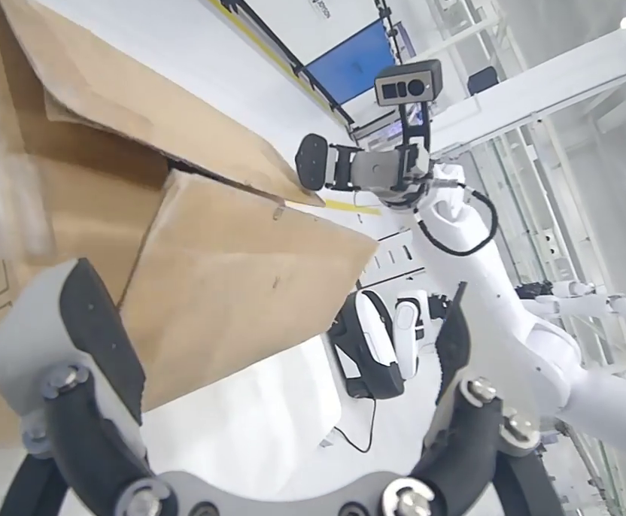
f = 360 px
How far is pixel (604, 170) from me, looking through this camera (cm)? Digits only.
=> 522.0
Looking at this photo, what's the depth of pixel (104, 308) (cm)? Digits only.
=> 9.6
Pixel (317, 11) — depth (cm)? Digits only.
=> 314.8
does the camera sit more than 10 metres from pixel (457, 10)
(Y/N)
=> N
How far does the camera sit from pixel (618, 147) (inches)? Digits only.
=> 202.3
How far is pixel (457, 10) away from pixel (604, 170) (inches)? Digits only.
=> 121.0
